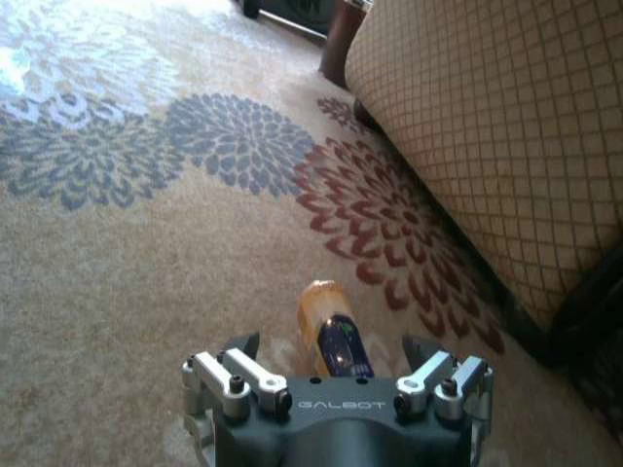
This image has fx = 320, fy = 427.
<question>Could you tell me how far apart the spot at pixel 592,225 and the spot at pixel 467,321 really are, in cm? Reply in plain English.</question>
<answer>Straight-line distance, the spot at pixel 592,225 to the spot at pixel 467,321: 20.2 cm.</answer>
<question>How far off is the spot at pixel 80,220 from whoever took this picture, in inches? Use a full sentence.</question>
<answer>The spot at pixel 80,220 has a depth from the camera of 16.1 in.</answer>
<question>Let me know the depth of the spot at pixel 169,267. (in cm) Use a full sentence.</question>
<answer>From the viewpoint of this photo, the spot at pixel 169,267 is 40.5 cm away.</answer>
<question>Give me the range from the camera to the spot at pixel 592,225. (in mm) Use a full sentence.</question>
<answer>The distance from the camera to the spot at pixel 592,225 is 439 mm.</answer>
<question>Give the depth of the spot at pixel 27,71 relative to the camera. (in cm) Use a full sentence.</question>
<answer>In camera coordinates, the spot at pixel 27,71 has a depth of 59.9 cm.</answer>
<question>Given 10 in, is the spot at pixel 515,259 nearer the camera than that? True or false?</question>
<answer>false</answer>
